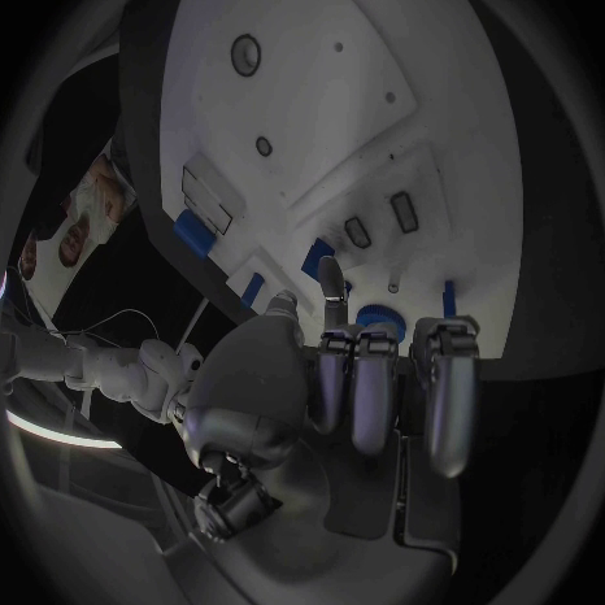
Of point (288, 131) and point (395, 287), the one in front from the camera's view is point (288, 131).
Point (326, 122) sits 0.080 m from the camera.
In this image, the depth of point (221, 257) is roughly 0.287 m.
Point (342, 231) appears at a camera distance of 0.133 m.
By my estimate, point (197, 322) is 1.339 m from the camera.
